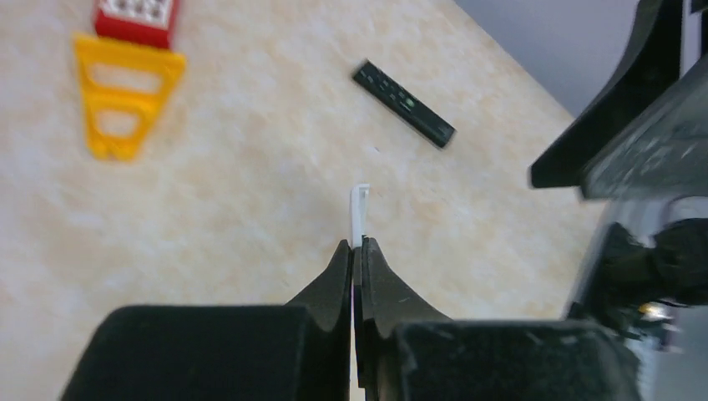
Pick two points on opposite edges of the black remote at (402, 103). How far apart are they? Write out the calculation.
Actual size ≈ 14.9 cm
Edges: (358, 68), (449, 140)
Apparent size = √((449 − 358)² + (140 − 68)²) = 116 px
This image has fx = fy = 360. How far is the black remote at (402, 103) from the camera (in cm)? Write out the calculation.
Depth = focal length × actual size / apparent size = 360 × 14.9 / 116 = 46.2 cm
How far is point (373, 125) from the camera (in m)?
0.45
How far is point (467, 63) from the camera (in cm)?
57.7
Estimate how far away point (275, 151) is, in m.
0.38
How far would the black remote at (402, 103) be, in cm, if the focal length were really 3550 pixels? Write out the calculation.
Depth = focal length × actual size / apparent size = 3550 × 14.9 / 116 = 456.0 cm
